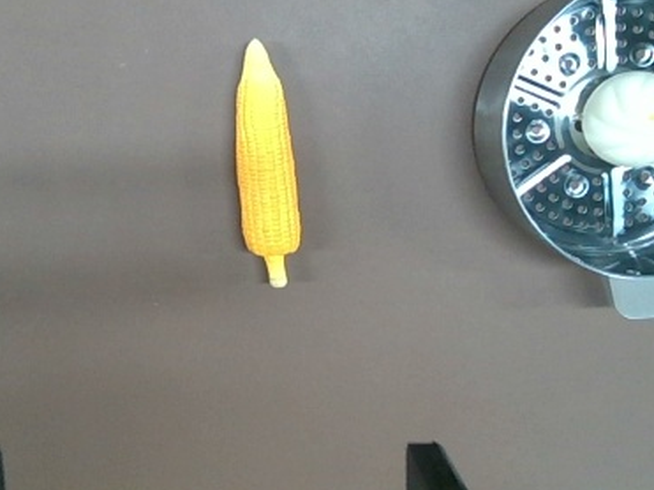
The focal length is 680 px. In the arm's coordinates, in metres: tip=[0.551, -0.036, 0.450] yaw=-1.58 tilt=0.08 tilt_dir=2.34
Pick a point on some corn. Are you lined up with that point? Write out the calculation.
Corn: at (267, 161)
Spot straight below the gripper: (262, 195)
Gap right in the image ~ 0.004 m
Gap up in the image ~ 0.028 m
Image right, in the arm's axes = (cos(yaw), sin(yaw)) = (cos(-1.58), sin(-1.58)) = (-0.009, -1.000)
Image up, in the arm's axes = (-sin(yaw), cos(yaw)) = (1.000, -0.009)
Move = gap right * image right + gap up * image up = 0.004 * (-0.009, -1.000) + 0.028 * (1.000, -0.009) = (0.028, -0.004) m
New position = tip + move = (0.551, -0.036) + (0.028, -0.004) = (0.579, -0.040) m
Length of the move = sqrt(0.028**2 + (-0.004)**2) = 0.028 m
Lined up (within 0.02 m)? 0.028 >= 0.02, so no
